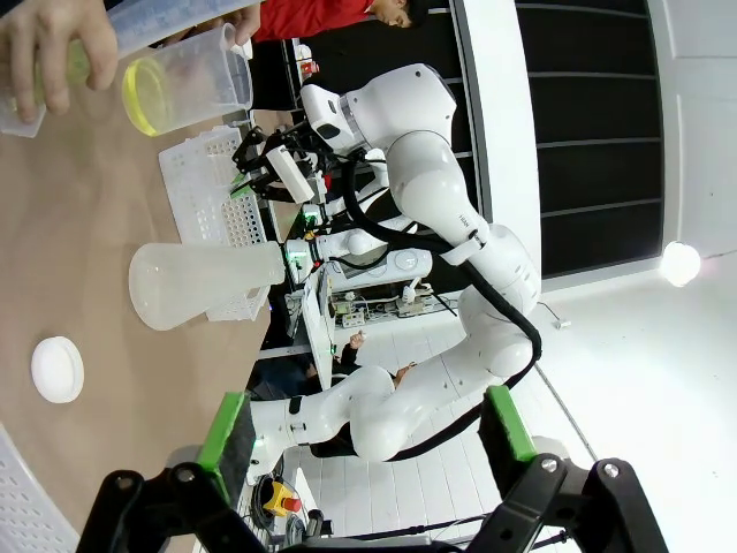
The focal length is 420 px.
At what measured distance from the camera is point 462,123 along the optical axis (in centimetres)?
435.2

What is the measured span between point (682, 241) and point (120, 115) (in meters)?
5.68

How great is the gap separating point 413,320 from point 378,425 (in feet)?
14.03

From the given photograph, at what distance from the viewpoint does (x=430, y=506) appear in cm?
264.1

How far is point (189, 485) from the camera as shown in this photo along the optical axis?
3.40 inches

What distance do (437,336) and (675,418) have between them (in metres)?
2.71

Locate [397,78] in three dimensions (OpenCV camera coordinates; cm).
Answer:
(3.9, -26.6, 49.4)

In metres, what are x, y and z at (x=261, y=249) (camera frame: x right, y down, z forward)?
(-0.111, -0.037, 0.428)

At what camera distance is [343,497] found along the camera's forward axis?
112.00 inches

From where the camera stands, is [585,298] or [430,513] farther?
[585,298]

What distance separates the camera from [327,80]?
414.3cm

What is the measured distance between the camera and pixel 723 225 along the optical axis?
10.864 ft

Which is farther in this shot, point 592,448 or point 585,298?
point 585,298

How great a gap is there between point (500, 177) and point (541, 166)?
51.2 centimetres

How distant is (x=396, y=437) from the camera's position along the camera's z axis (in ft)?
2.62

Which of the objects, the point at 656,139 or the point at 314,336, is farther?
the point at 656,139

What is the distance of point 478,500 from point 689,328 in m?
2.98

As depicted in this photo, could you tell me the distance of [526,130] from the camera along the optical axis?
412.9 cm

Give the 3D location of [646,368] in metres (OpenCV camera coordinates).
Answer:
(2.610, 0.781, 3.224)

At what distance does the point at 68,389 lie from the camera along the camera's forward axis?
0.861ft

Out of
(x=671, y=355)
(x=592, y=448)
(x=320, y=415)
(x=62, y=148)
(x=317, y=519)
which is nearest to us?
(x=62, y=148)

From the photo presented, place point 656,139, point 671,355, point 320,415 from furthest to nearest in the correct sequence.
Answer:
point 656,139 > point 671,355 > point 320,415

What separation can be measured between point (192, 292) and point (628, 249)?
5.59 m
